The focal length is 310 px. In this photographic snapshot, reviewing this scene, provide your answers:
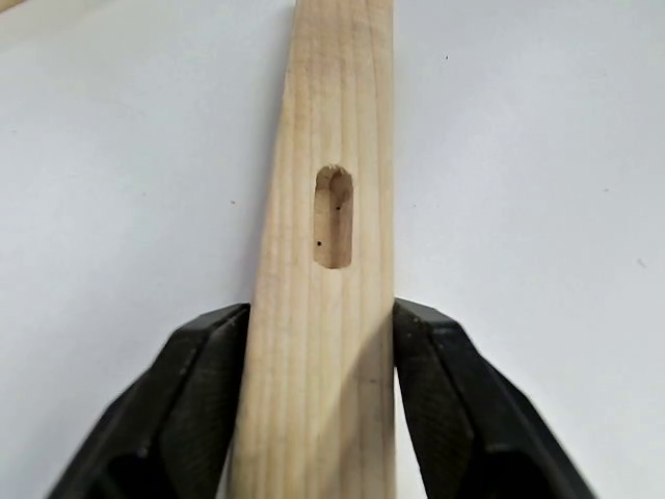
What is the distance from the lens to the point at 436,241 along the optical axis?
11.4 cm

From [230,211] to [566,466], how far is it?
11.3 centimetres

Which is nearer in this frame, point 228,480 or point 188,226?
point 228,480

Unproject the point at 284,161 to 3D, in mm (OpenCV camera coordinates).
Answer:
(-13, -36, 97)

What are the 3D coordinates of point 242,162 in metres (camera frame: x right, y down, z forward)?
(-0.032, -0.044, 0.119)

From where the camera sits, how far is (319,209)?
9.8cm

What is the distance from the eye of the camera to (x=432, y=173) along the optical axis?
0.120m

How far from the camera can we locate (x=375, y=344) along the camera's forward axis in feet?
0.270

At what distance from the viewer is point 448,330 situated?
0.069 metres

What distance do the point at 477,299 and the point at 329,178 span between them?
0.215 feet

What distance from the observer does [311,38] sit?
0.363ft

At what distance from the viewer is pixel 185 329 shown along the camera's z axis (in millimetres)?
72

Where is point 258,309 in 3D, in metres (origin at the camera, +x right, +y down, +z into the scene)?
(-0.018, 0.008, 0.083)

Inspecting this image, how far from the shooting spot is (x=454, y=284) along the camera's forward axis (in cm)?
11.1

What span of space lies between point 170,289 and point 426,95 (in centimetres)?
12.4

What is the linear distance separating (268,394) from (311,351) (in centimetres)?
1.4

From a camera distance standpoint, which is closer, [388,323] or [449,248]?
[388,323]

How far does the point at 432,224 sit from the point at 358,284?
4.7cm

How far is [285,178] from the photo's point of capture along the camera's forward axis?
9.5 cm

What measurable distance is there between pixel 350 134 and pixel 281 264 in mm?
49
